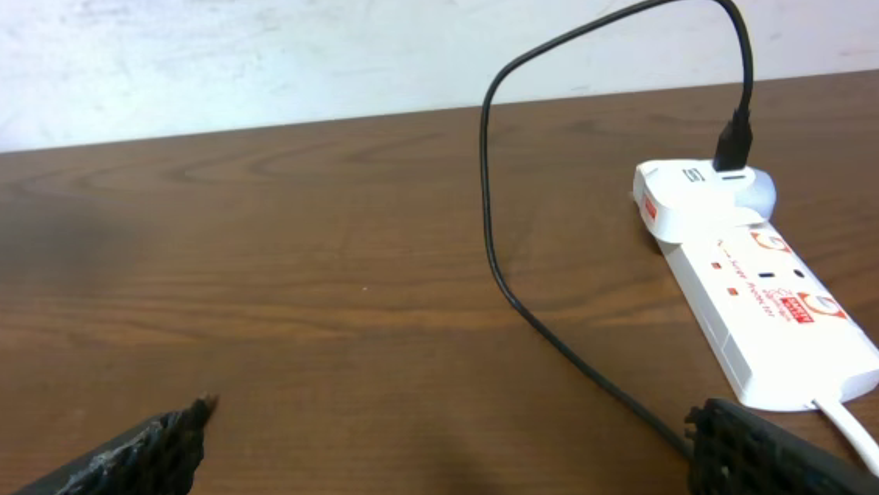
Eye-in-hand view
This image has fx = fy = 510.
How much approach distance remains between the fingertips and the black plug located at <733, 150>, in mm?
221 mm
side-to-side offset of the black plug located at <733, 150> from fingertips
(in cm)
17.4 cm to the right
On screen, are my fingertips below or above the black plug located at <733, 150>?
below
